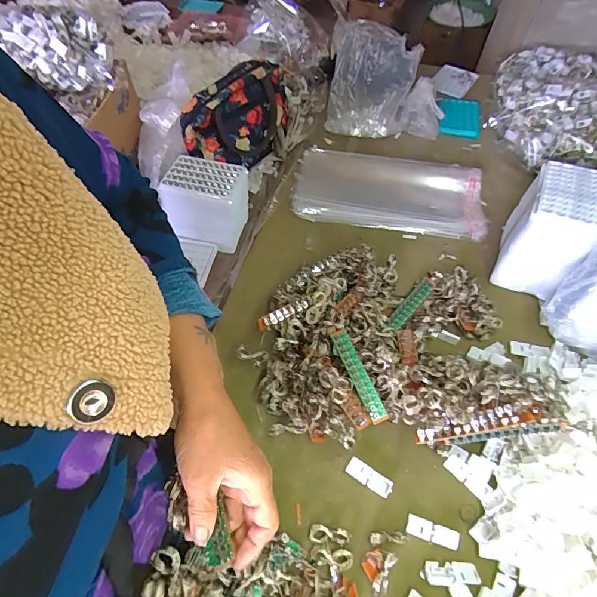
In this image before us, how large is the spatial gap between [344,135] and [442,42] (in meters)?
1.780

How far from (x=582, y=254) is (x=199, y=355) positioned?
1.663 ft

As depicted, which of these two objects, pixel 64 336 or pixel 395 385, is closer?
pixel 64 336

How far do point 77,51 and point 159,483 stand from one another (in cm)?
71.3

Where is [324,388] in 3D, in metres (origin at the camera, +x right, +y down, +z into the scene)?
(0.032, 0.111, 0.496)

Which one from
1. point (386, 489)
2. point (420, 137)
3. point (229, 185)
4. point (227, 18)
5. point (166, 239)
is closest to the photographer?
point (166, 239)

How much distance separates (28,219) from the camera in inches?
7.78

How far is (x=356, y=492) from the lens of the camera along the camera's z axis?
0.476 m

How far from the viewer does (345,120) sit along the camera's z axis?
33.90 inches

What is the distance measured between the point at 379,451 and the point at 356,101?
67.6 cm

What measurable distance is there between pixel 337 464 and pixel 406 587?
0.138 meters

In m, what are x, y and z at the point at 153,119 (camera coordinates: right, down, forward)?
(-0.255, -0.316, 0.710)

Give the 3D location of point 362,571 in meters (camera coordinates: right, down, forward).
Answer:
(0.067, 0.289, 0.427)

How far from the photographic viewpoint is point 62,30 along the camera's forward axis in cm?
66.4

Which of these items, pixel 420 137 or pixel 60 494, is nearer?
pixel 60 494

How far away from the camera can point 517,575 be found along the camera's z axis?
423 millimetres

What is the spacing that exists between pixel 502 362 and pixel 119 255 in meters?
0.491

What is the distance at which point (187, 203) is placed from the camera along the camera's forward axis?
668 mm

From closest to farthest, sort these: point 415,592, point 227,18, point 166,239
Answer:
1. point 166,239
2. point 415,592
3. point 227,18

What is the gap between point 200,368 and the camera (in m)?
0.331

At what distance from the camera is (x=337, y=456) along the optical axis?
49.6 cm

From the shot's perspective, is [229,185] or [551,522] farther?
[229,185]

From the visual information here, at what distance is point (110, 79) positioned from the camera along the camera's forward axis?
0.702 m
